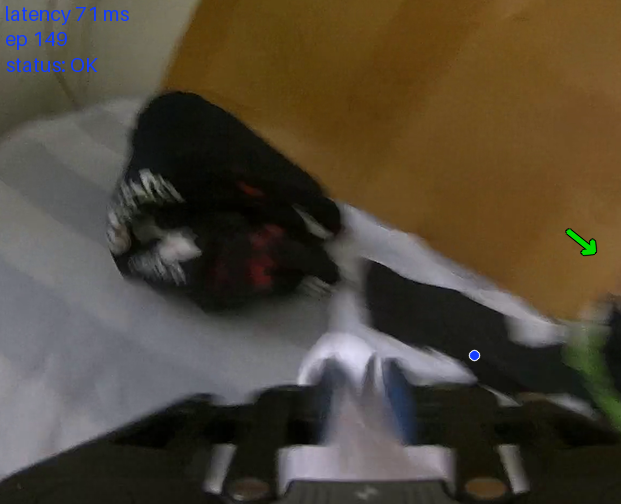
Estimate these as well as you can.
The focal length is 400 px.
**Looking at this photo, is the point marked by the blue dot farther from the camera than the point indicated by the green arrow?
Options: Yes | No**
No

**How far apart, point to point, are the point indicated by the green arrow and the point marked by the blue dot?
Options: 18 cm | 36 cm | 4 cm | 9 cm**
36 cm

